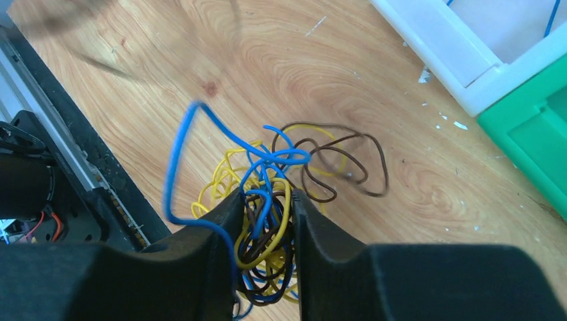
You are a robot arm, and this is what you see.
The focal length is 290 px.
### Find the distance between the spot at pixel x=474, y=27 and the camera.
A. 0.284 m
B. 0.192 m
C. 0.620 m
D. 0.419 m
B. 0.192 m

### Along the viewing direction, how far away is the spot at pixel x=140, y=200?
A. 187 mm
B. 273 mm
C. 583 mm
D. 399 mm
B. 273 mm

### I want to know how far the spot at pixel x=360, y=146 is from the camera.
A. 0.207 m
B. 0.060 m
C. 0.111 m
A. 0.207 m

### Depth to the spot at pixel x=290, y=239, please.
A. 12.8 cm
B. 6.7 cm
A. 12.8 cm

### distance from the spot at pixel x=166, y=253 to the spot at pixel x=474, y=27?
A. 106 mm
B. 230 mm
B. 230 mm

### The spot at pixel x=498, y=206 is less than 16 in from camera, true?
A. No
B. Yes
B. Yes

